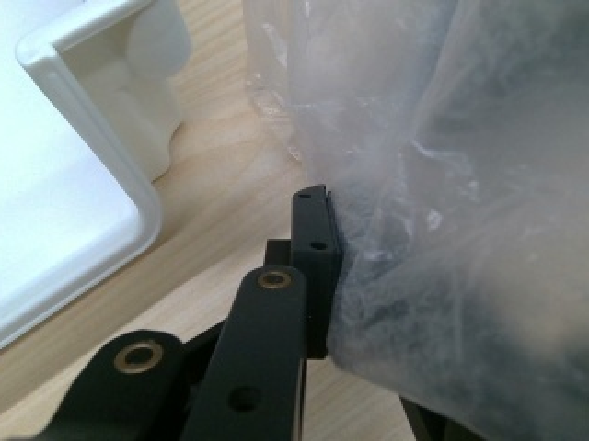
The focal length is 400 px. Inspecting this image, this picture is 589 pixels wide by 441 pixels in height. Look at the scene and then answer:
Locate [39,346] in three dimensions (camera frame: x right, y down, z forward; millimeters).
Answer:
(-86, 43, 136)

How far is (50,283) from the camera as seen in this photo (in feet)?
0.453

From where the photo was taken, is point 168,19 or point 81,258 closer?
point 168,19

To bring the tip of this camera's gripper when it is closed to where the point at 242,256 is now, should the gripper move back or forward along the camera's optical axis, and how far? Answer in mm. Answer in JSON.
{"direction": "forward", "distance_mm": 30}

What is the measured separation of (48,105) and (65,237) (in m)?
0.060

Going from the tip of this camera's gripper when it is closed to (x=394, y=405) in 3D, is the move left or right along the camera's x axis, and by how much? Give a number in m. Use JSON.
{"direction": "right", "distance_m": 0.018}

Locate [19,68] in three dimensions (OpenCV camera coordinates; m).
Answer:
(-0.118, -0.065, 0.172)

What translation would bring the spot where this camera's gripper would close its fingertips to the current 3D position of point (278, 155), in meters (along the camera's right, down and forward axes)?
(-0.019, -0.032, 0.042)

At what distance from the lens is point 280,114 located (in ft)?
0.503

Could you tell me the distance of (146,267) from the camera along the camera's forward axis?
14.3cm

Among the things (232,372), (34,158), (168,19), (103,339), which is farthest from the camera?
(34,158)

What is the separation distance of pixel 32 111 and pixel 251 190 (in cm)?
9.9

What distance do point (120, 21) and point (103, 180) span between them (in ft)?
0.280

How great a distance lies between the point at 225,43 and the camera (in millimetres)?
172

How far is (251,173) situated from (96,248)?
6.1 cm

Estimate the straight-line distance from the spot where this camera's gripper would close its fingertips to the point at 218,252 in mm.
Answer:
51

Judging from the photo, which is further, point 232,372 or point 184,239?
point 184,239

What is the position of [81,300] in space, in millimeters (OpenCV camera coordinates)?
(-74, 28, 140)

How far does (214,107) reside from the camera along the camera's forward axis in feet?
0.531

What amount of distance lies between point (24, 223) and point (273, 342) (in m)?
0.135

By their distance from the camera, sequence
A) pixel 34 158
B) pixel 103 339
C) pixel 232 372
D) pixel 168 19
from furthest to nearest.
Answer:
pixel 34 158 → pixel 103 339 → pixel 168 19 → pixel 232 372

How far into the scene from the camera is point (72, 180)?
6.06 inches

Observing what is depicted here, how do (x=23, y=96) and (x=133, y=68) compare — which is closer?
(x=133, y=68)

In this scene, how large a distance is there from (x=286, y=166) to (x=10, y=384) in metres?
0.119

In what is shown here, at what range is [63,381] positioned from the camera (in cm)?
13.2

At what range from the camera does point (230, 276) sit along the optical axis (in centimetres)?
14.0

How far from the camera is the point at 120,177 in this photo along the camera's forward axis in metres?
0.102
